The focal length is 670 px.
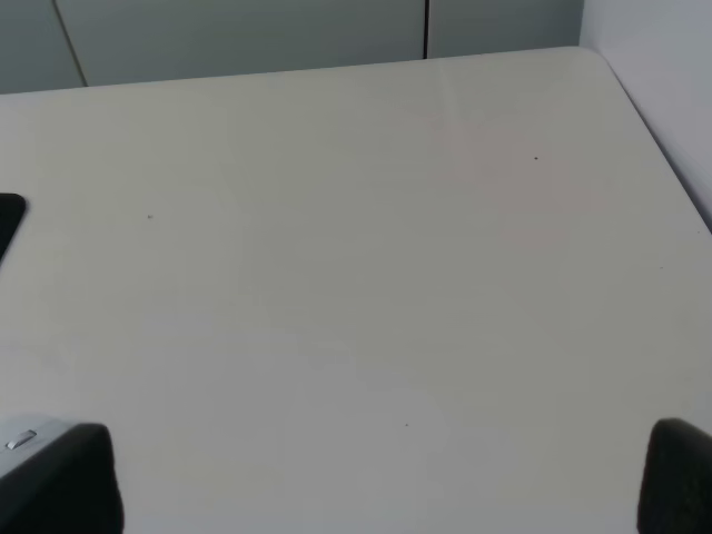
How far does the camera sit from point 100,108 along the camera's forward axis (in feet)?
2.046

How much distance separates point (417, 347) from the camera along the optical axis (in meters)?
0.435

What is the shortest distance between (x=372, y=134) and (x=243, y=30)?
217 mm

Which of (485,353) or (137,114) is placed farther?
(137,114)

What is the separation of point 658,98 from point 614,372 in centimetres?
27.2

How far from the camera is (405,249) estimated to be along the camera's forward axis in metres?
0.492

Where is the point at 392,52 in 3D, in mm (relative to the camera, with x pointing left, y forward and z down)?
(-41, 711, -231)

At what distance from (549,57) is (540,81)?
42 mm

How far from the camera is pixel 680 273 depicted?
1.522ft

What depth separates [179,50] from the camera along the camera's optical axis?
2.312ft

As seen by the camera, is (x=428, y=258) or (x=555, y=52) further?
(x=555, y=52)

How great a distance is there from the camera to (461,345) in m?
0.434

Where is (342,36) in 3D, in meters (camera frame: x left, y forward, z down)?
(0.012, 0.702, -0.245)

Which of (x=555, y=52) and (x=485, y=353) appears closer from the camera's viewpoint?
(x=485, y=353)

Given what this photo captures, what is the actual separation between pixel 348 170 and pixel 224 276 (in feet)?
0.464

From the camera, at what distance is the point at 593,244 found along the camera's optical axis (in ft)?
1.594

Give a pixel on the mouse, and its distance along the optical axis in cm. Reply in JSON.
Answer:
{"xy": [21, 441], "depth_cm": 38.7}

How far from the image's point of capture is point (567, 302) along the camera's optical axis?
45.3 centimetres
